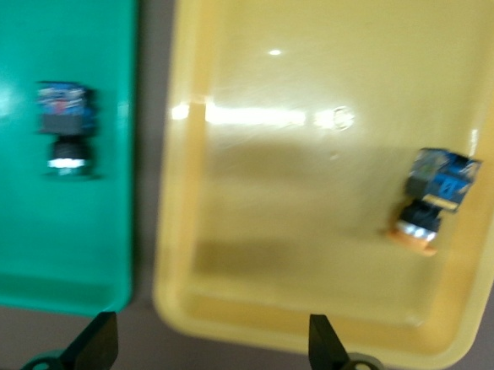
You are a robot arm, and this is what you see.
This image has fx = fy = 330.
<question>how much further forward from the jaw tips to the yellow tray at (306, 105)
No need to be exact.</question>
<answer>11 centimeters</answer>
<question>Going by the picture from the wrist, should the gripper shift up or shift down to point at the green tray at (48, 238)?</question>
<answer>up</answer>
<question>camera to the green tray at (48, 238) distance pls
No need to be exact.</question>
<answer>30 centimeters</answer>
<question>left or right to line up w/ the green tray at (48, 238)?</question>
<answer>left</answer>
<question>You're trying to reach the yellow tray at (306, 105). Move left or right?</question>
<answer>right</answer>
